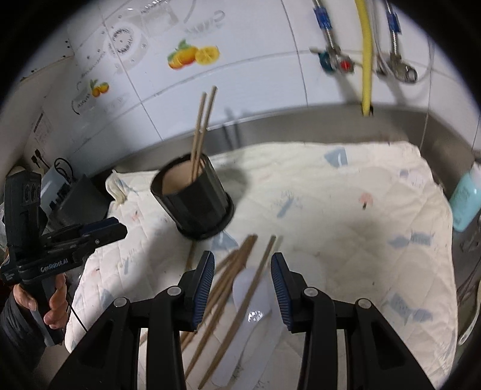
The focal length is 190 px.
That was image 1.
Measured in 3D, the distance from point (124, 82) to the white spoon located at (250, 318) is 490 mm.
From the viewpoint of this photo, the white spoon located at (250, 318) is 198 mm away.
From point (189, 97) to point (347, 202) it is 349 mm.
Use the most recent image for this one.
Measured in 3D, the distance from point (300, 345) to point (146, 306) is 182 mm.
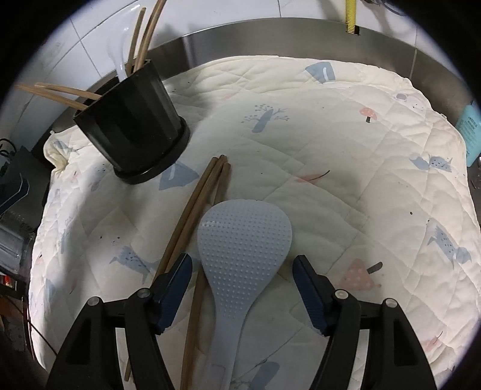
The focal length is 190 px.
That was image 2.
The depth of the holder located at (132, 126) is 137 mm.
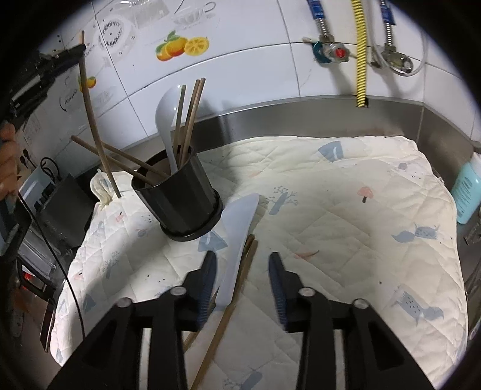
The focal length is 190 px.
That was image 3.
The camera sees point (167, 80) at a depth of 265 mm.
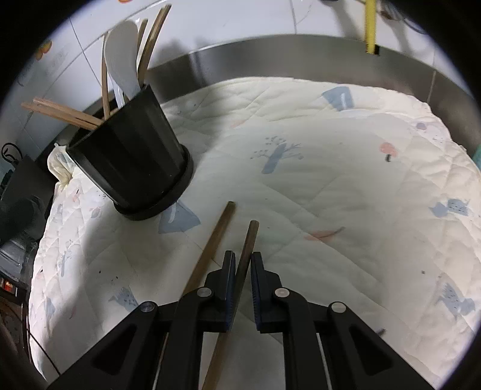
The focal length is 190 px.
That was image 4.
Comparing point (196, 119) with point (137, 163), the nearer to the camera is point (137, 163).
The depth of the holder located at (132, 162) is 132 mm.
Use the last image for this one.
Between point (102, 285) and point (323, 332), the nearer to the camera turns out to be point (323, 332).
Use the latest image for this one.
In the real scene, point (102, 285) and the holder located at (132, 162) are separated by 136 mm, point to point.
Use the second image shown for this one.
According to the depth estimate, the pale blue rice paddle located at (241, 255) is 116 mm from the camera.
